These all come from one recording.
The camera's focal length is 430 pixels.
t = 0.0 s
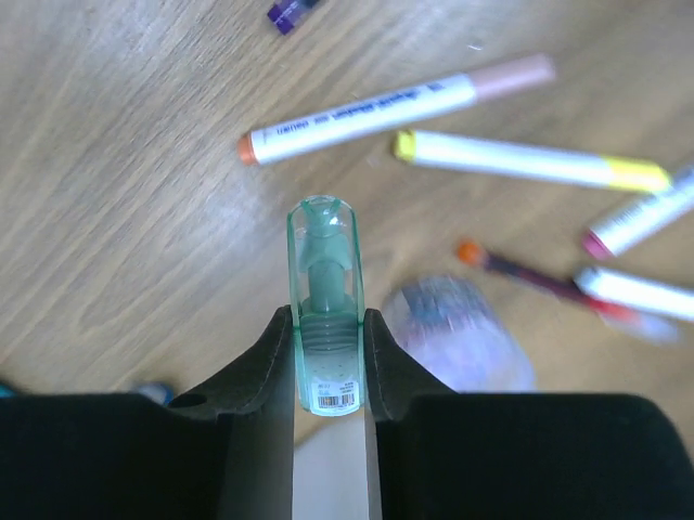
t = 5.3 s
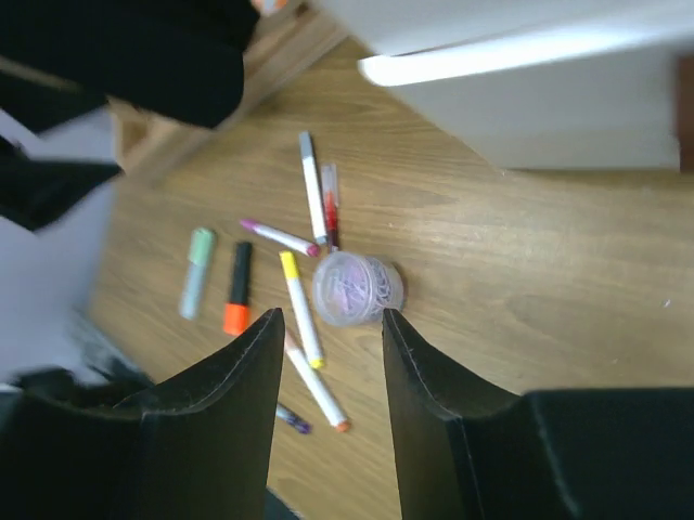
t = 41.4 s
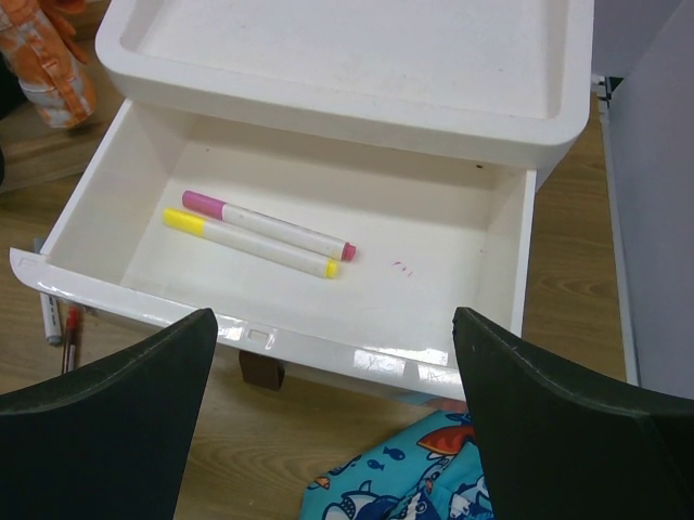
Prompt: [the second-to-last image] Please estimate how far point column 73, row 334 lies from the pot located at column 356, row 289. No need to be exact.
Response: Approximately 71 cm

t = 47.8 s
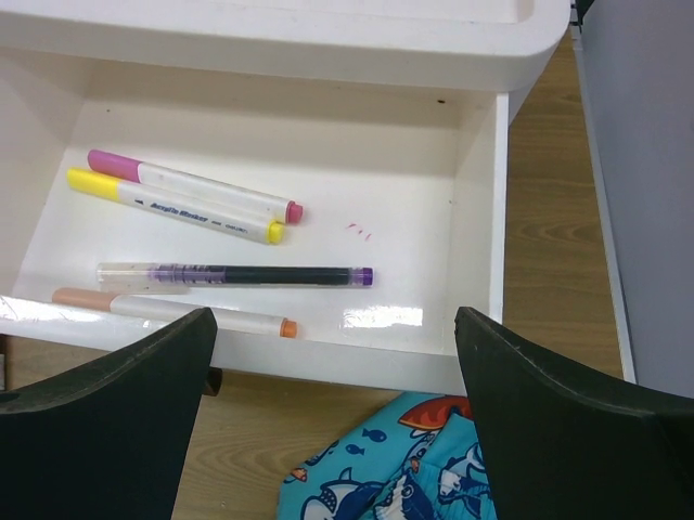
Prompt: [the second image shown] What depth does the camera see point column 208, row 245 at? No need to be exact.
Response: Approximately 53 cm

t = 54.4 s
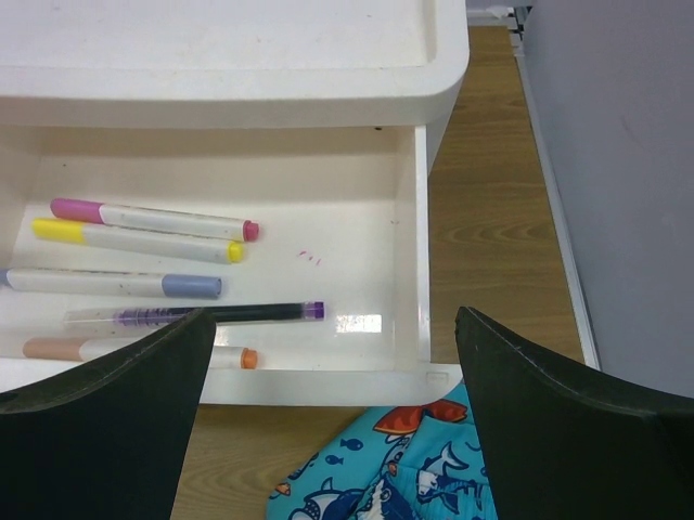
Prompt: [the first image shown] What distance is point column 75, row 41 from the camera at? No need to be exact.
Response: Approximately 15 cm

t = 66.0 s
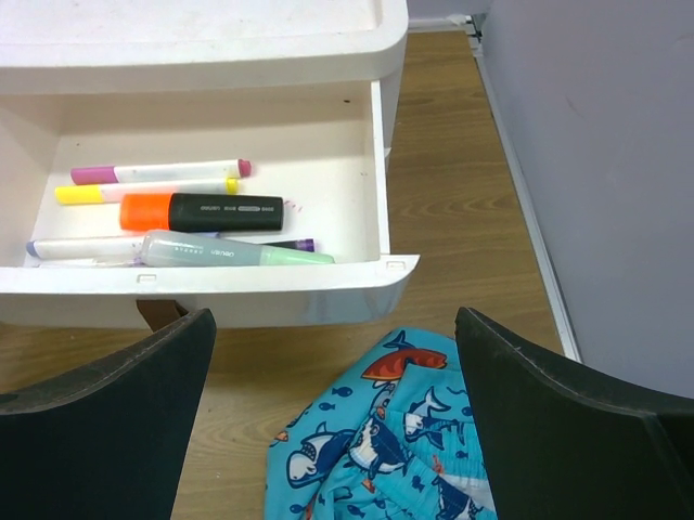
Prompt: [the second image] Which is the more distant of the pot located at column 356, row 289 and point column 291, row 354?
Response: Point column 291, row 354

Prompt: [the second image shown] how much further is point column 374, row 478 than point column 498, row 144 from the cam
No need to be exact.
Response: Approximately 10 cm

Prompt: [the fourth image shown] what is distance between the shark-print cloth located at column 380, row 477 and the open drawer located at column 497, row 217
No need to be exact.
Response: Approximately 23 cm

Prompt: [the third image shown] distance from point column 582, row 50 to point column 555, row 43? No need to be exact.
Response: Approximately 2 cm

